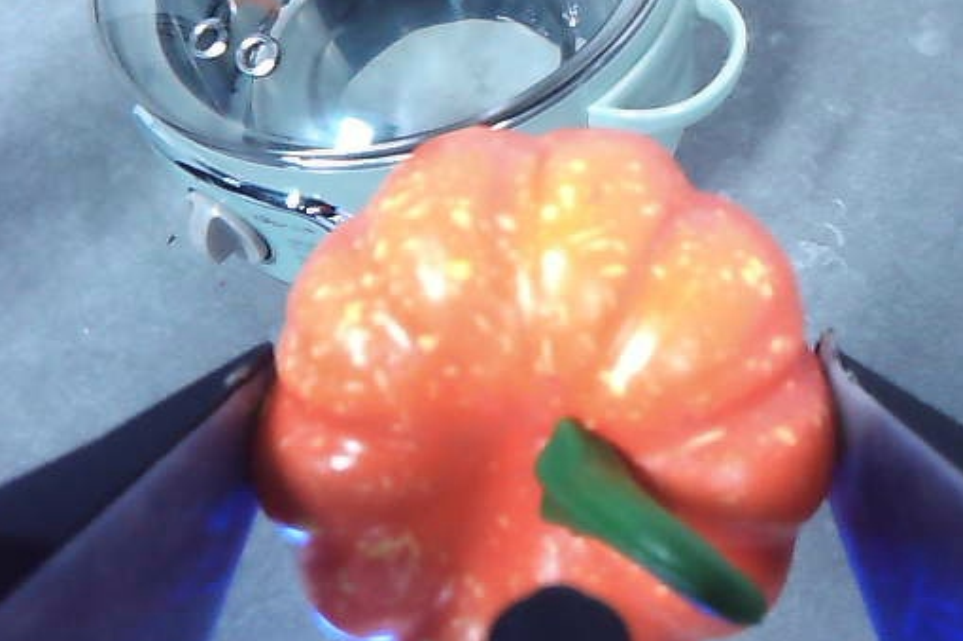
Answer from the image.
Prompt: How deep is the pot at (350, 171) relative to the fingertips, in the gripper's pointing direction?
Response: ~16.2 cm

Prompt: Relative to the gripper, how far over to the left or right is the green stem at (644, 519)?
Response: 1.0 cm to the right

Prompt: Relative to my fingertips, how far to the side is the pot at (350, 171)?
Response: 6.6 cm to the left

Prompt: what is distance of the pumpkin at (542, 384) to the camera
Response: ~9.3 cm

